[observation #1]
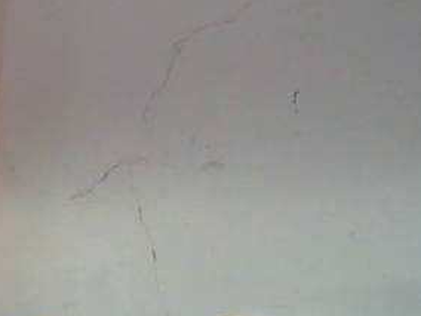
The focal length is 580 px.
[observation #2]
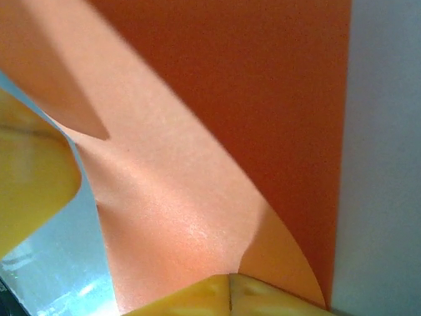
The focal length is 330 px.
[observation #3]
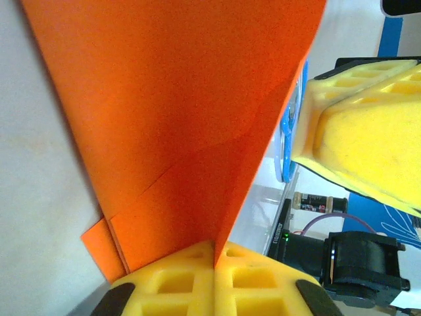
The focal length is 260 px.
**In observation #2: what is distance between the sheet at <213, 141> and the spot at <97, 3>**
roughly 4.5 cm

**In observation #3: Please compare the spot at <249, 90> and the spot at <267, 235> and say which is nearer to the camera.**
the spot at <249, 90>

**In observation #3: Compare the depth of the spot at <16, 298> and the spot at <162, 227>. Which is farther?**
the spot at <162, 227>

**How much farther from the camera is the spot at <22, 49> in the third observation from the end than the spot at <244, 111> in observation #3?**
16.4 cm

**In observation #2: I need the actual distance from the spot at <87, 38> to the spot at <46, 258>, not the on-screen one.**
roughly 18.4 cm

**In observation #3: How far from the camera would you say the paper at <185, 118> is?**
roughly 6.8 cm

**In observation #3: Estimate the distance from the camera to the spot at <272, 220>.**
roughly 34.7 cm

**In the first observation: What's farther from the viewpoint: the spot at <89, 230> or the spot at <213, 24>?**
the spot at <89, 230>

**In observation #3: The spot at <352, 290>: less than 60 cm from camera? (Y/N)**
Y

